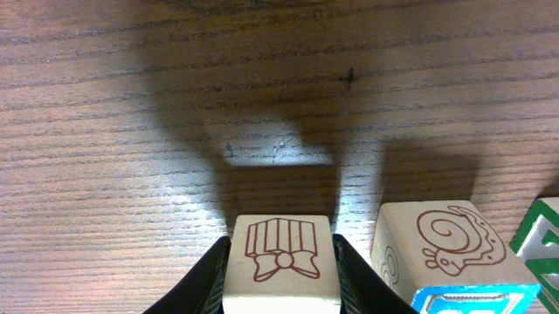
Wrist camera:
do i go right to grab the green-edged block?
yes
How big a vertical shift, in the gripper's frame, aims the gripper at the green-edged block, in centimeters?
up by 0.6
Say the depth of the green-edged block. Answer in centimeters.
9.3
